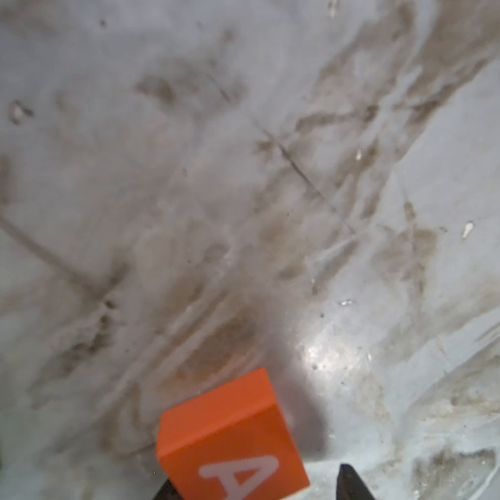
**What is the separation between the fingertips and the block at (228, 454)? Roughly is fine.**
3 centimetres

